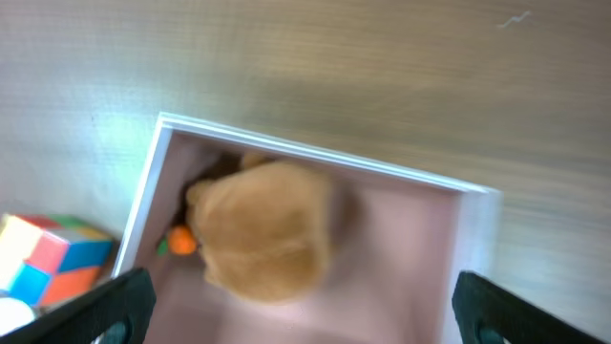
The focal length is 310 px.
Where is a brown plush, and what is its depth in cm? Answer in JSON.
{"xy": [258, 213], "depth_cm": 18.4}
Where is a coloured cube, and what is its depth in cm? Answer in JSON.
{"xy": [53, 248], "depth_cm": 22.0}
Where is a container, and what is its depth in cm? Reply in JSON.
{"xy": [418, 227], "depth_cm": 25.9}
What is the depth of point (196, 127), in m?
0.187
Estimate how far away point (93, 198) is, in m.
0.275
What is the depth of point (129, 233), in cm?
17.8
